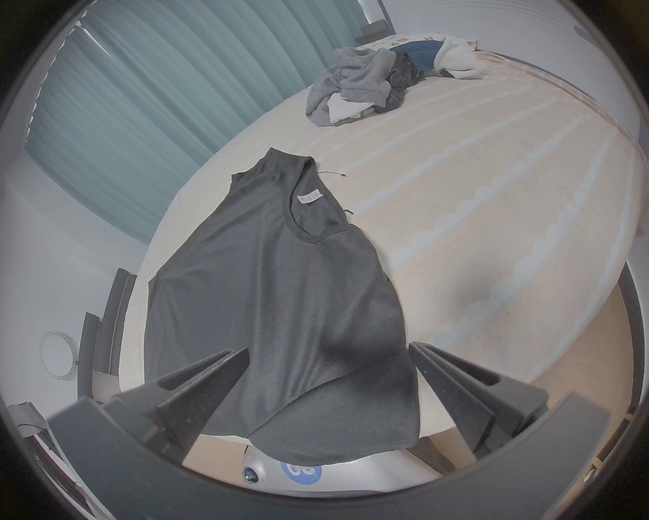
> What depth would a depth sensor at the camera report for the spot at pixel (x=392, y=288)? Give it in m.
Seen from the camera, the spot at pixel (x=392, y=288) lies at a depth of 0.133 m.
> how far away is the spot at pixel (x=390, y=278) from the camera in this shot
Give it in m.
The camera is separated from the spot at pixel (x=390, y=278) by 0.146 m.
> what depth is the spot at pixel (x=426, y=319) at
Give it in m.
As far as I can tell, the spot at pixel (x=426, y=319) is 0.118 m from the camera.
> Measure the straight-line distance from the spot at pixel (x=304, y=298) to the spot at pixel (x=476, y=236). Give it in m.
The actual distance between the spot at pixel (x=304, y=298) and the spot at pixel (x=476, y=236) is close to 0.168 m.
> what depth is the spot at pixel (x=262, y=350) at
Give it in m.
The spot at pixel (x=262, y=350) lies at roughly 0.156 m from the camera.
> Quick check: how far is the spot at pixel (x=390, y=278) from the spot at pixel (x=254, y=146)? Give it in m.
The actual distance between the spot at pixel (x=390, y=278) and the spot at pixel (x=254, y=146) is close to 0.663 m.
